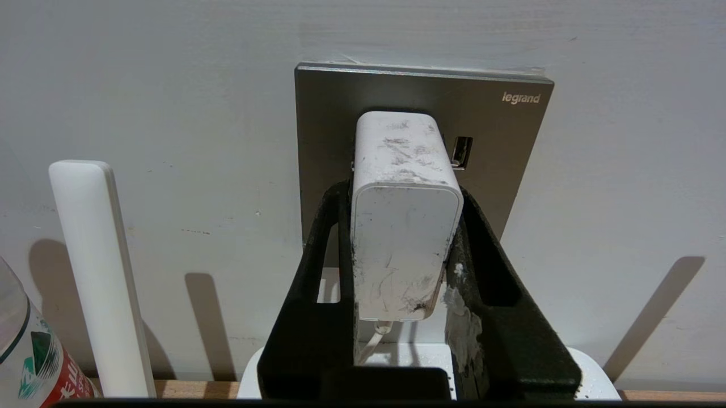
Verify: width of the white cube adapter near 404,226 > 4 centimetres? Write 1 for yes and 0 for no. 0
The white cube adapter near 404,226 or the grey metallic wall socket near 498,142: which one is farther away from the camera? The grey metallic wall socket is the farther one.
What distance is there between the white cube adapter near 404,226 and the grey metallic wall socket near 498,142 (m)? Approximately 0.064 metres.
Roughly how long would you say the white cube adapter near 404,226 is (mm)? It's 72 millimetres long.
